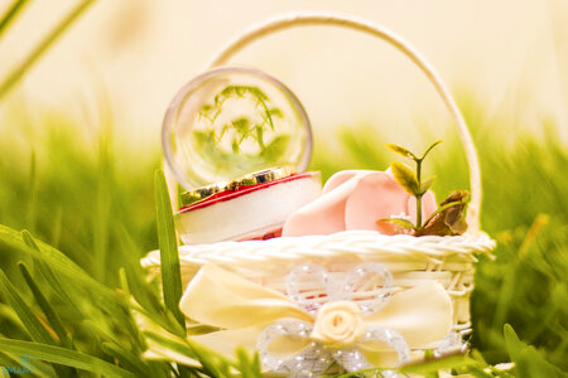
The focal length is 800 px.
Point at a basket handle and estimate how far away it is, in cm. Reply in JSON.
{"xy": [399, 45], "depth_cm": 32.3}
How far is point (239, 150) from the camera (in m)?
0.32
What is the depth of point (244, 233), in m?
0.28
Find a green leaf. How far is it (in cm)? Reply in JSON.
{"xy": [168, 248], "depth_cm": 24.7}
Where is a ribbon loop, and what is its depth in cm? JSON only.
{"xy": [367, 286], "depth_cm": 25.0}
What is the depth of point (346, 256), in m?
0.24
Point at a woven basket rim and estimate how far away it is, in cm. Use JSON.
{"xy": [331, 248], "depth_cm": 24.2}
